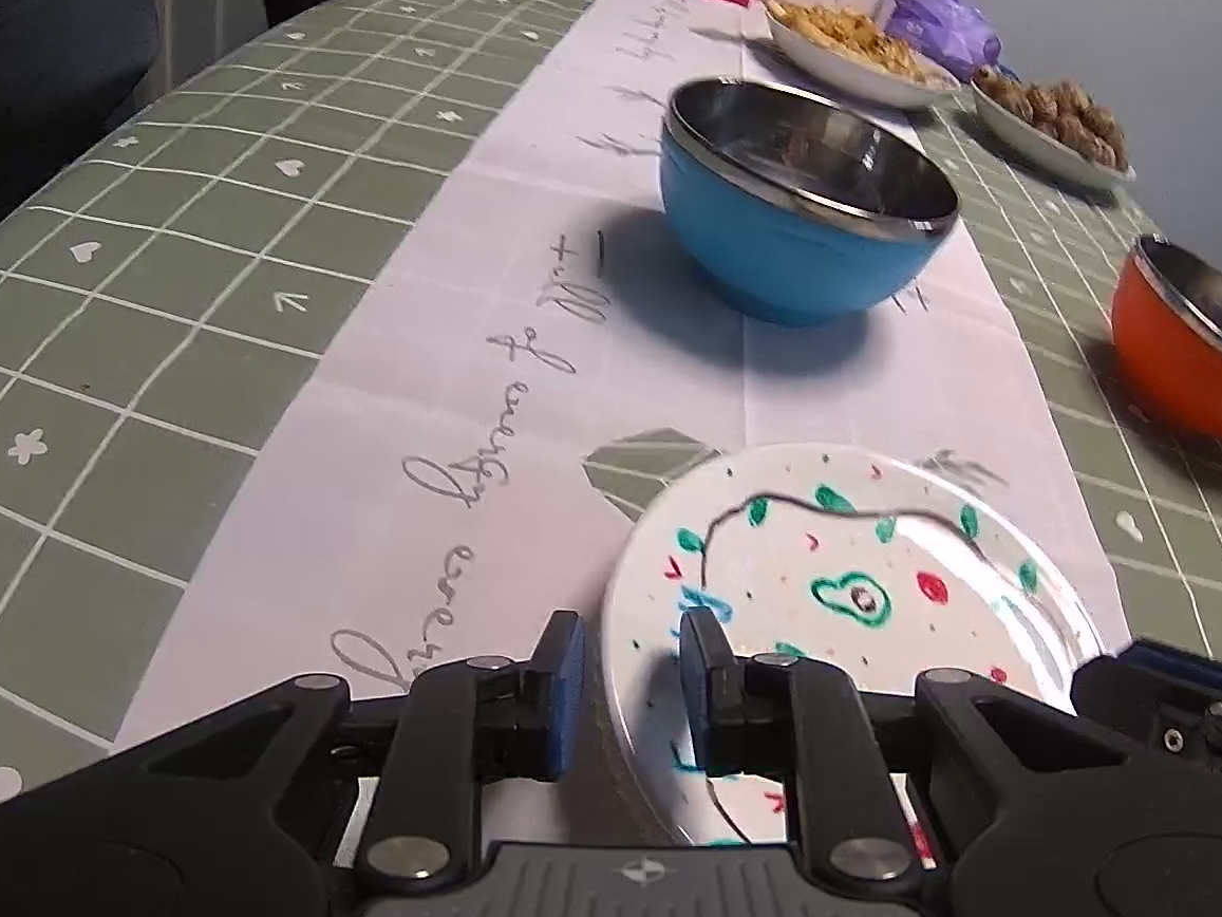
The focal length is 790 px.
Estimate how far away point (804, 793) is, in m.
0.071
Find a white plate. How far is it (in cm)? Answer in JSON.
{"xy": [850, 571], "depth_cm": 20.4}
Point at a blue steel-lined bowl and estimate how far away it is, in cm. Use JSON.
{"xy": [797, 231], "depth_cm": 27.1}
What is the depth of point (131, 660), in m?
0.158
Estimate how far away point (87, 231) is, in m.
0.264
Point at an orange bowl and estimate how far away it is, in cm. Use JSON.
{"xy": [1188, 358], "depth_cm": 32.2}
